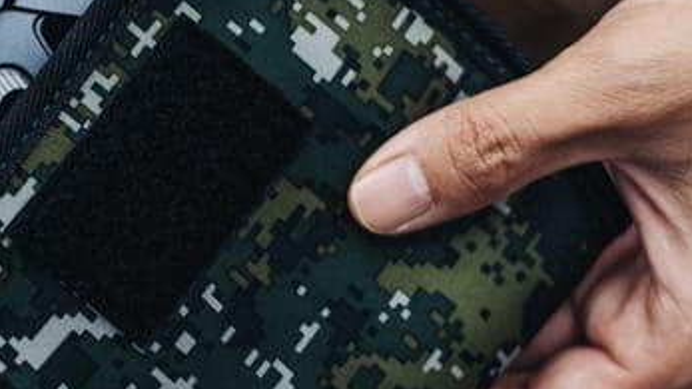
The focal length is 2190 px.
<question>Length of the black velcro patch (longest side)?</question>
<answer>Approx. 6.2cm</answer>
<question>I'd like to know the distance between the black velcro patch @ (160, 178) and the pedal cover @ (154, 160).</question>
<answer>Approx. 0.4cm</answer>
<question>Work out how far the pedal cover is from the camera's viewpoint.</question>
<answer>Approx. 48.5cm</answer>
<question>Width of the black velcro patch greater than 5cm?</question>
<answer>No</answer>
